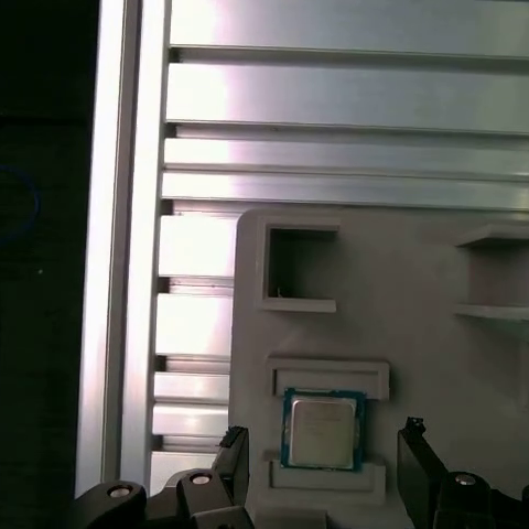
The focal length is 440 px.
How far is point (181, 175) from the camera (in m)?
0.227
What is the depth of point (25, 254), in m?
1.094
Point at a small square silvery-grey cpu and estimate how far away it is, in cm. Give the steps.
Location: (322, 435)
Endpoints: (285, 428), (360, 431)
Size in the image = sqrt((360 - 285)^2 + (431 - 428)^2) = 75 px
Real size: about 3.5 cm
Depth = focal length * real size / size in the image = 440 * 3.5 / 75 = 20.5 cm
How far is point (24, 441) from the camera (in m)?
1.077
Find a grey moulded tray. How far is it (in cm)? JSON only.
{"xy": [513, 265], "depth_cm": 20.7}
